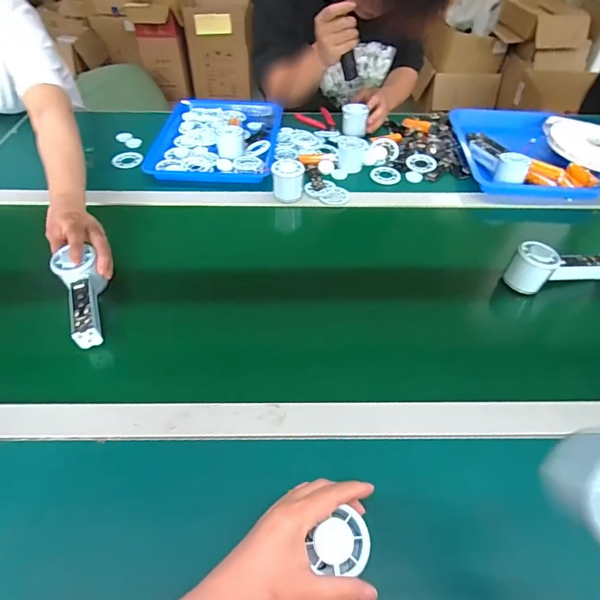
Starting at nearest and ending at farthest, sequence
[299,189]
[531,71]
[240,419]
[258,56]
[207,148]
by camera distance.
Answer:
[240,419] → [299,189] → [207,148] → [258,56] → [531,71]

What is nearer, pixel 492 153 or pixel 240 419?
pixel 240 419

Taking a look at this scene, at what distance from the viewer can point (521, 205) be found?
784mm

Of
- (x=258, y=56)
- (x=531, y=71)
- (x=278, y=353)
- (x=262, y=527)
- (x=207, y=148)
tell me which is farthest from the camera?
(x=531, y=71)

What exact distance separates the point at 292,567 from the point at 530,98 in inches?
100.39

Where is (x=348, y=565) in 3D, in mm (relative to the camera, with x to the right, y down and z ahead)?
(38, 209, 314)

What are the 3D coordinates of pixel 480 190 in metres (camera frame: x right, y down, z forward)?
(0.341, -0.208, 0.755)

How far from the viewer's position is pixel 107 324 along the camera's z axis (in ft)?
1.781

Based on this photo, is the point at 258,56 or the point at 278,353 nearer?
the point at 278,353

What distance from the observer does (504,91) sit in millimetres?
2331

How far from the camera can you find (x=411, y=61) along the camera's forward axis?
1.095m

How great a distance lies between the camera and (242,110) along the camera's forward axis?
966 millimetres

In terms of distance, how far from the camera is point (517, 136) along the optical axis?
0.933 meters

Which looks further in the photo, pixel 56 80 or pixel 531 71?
pixel 531 71

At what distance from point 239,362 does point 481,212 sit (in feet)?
1.922

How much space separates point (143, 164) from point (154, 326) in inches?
15.88

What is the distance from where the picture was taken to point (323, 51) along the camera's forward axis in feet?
2.711

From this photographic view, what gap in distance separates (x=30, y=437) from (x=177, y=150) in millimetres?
624

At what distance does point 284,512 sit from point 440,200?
638 mm

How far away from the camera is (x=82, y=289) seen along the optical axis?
1.745ft

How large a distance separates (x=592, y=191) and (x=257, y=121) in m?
0.724

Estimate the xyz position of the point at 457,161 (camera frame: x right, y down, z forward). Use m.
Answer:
(0.330, -0.290, 0.836)

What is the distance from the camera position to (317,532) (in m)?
0.322
